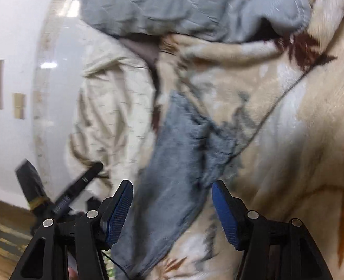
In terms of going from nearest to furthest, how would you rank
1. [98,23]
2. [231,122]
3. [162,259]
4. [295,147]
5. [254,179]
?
1. [295,147]
2. [254,179]
3. [231,122]
4. [162,259]
5. [98,23]

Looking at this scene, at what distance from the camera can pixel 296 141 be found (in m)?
0.089

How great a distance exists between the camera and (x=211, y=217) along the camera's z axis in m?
0.172

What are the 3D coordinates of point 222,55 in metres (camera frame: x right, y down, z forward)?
(0.060, -0.101, 0.165)

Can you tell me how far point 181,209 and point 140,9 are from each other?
0.348m

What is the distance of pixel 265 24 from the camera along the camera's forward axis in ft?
0.332

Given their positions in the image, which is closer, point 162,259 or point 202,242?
point 202,242

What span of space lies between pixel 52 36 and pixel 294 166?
924mm

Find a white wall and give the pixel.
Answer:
[10,97]

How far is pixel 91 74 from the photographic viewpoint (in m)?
0.423

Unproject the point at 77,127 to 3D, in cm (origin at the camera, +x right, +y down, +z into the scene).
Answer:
(-36.5, -5.0, 54.1)

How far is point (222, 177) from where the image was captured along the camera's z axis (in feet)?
0.549

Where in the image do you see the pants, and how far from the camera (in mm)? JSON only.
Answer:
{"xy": [178, 165], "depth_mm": 252}

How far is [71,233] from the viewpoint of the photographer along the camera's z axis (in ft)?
0.195

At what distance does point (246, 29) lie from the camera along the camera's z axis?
120 millimetres

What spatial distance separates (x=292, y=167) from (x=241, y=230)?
0.214 feet

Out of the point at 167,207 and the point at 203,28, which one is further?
the point at 167,207

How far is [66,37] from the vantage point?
0.514m

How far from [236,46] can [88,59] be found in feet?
1.414
